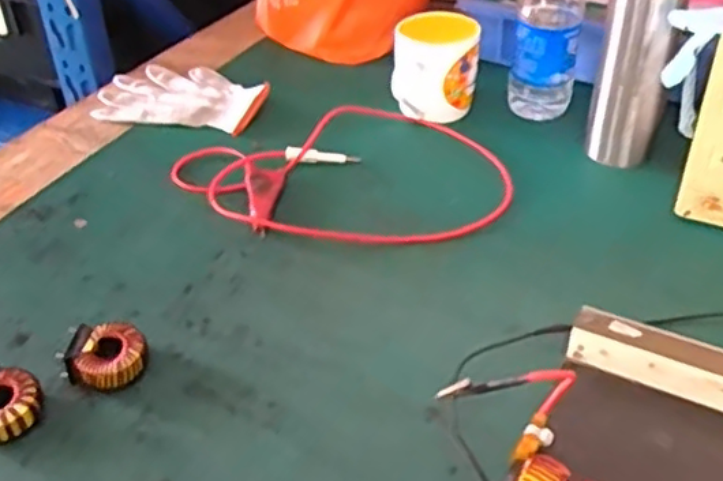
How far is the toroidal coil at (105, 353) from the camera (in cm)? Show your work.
Opposite edges: (62, 358), (148, 358)
True span: about 6.1 cm
Apparent span = 148 - 62 = 86 px
Focal length: about 770 px
Distance from the camera = focal length * true span / apparent span = 770 * 6.1 / 86 = 54.6 cm
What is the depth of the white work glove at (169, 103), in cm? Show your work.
Opposite edges: (99, 89), (262, 105)
True span: about 18.1 cm
Apparent span = sqrt((262 - 99)^2 + (105 - 89)^2) = 164 px
Distance from the camera = focal length * true span / apparent span = 770 * 18.1 / 164 = 85.0 cm
